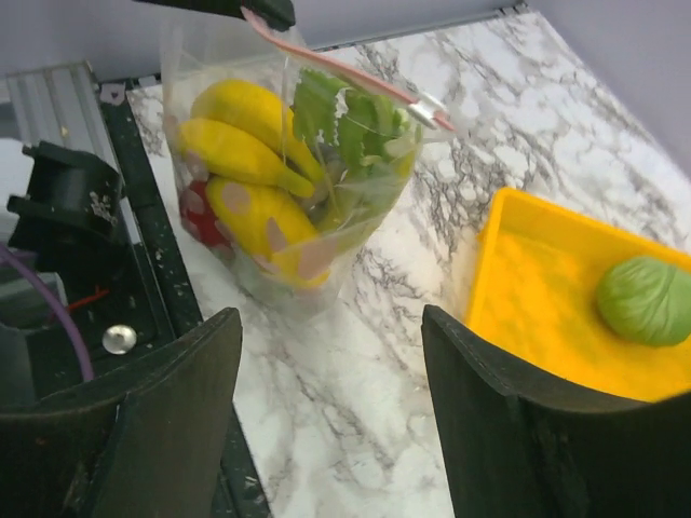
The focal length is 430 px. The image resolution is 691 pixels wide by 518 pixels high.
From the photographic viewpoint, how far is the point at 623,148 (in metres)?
0.637

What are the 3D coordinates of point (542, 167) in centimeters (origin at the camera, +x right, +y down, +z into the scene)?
(27.4, -13.2, 59.4)

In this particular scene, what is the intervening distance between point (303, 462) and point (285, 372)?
0.278 ft

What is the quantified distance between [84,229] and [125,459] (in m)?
0.304

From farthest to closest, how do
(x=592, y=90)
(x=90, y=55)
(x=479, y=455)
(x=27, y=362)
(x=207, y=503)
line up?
1. (x=592, y=90)
2. (x=90, y=55)
3. (x=27, y=362)
4. (x=207, y=503)
5. (x=479, y=455)

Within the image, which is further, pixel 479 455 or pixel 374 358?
pixel 374 358

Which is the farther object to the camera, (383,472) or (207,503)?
(383,472)

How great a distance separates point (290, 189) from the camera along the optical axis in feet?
0.966

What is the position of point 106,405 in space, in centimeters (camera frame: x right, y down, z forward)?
(-4.0, 2.4, 6.9)

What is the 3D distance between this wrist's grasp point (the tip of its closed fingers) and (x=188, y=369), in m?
0.060

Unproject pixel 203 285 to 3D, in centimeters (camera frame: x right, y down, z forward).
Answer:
(-15.3, 2.6, 44.8)

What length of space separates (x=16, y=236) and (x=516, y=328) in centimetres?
47.9

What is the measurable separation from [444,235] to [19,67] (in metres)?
0.570

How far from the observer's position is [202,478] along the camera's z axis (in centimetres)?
10.6

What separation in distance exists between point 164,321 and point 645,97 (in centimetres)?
75.8

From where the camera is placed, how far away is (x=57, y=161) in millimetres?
323

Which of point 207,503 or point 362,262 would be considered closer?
point 207,503

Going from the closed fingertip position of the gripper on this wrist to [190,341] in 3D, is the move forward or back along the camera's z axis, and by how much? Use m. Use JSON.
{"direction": "back", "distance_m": 0.040}

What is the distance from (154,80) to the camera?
1.889 ft

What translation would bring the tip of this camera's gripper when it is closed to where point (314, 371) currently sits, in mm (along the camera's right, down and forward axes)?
(-28, 92, 280)

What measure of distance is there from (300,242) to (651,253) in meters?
0.425

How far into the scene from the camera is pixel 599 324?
498 millimetres

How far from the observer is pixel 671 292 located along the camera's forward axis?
0.432 m

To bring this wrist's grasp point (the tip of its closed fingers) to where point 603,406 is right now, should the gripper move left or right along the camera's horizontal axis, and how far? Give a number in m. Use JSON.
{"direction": "right", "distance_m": 0.043}

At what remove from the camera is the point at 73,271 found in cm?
40.6

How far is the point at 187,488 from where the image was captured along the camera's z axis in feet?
0.316

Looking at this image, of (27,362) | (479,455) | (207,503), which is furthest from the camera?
(27,362)
